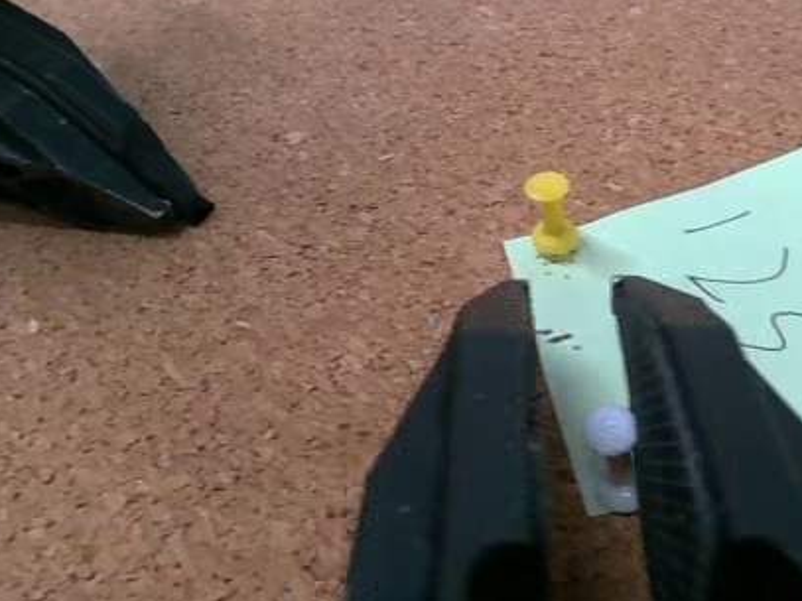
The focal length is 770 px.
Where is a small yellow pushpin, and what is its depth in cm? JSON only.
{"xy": [548, 211], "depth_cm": 11.9}
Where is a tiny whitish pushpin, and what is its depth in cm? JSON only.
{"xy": [607, 438], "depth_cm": 8.8}
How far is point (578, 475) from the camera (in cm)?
9.6
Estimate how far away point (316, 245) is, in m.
0.132
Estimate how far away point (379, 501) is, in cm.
6.5
